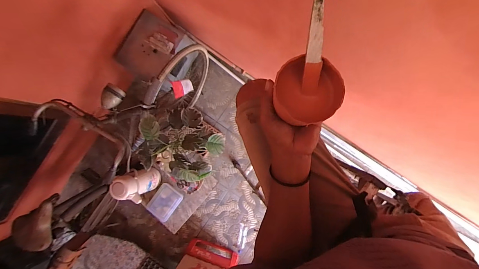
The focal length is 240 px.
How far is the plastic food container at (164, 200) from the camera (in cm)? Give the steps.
Edges: (175, 189), (154, 216)
Physical size ≈ 24.2 cm
Size in the image = √((175 - 154)² + (216 - 189)²) = 34 px
Depth = focal length × physical size / size in the image = 240 × 24.2 / 34 = 170.8 cm
